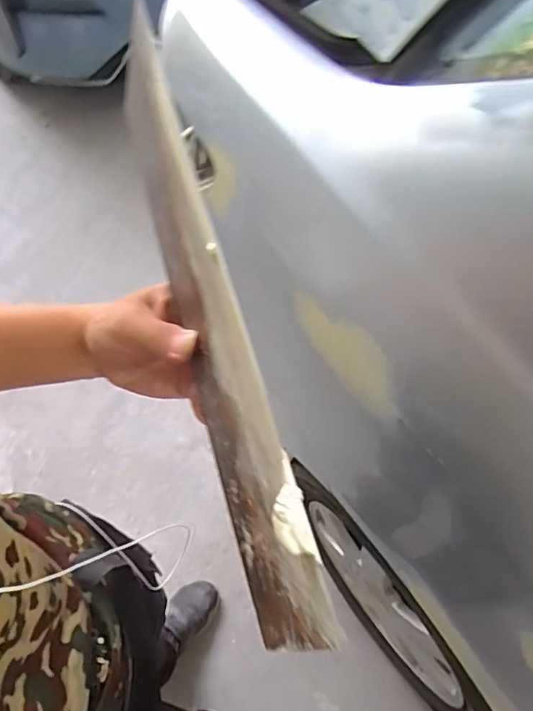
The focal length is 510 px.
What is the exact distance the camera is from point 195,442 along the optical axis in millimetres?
1436

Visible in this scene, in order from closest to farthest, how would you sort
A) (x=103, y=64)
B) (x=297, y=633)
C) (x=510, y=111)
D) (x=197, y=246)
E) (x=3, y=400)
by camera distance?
(x=297, y=633)
(x=197, y=246)
(x=510, y=111)
(x=3, y=400)
(x=103, y=64)

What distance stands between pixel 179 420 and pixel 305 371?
0.921 meters

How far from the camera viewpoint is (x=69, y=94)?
1.925 meters

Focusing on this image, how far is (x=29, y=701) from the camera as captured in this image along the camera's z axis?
1.086 feet

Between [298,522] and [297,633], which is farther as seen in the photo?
[297,633]

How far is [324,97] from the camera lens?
0.550m

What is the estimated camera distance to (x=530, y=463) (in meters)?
0.472

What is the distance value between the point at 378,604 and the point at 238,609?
1.232 ft

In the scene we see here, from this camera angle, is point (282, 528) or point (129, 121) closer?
point (282, 528)

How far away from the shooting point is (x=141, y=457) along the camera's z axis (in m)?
1.440

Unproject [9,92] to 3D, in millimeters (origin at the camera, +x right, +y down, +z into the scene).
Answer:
(-1111, -1130, 2064)

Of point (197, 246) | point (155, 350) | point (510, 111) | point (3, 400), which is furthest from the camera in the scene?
point (3, 400)

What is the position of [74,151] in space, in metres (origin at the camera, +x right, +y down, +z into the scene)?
(-0.810, -0.849, 2.034)

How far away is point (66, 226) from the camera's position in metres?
1.869

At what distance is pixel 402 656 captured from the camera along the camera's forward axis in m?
1.069

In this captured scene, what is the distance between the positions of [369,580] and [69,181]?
168.6 cm

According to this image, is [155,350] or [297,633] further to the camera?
[155,350]

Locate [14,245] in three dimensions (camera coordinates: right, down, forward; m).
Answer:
(-0.997, -0.434, 1.907)

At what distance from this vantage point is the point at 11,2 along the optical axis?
168.5cm

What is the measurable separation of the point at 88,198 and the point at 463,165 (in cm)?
171.1

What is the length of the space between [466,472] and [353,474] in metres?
0.140

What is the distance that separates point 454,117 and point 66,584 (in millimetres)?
481
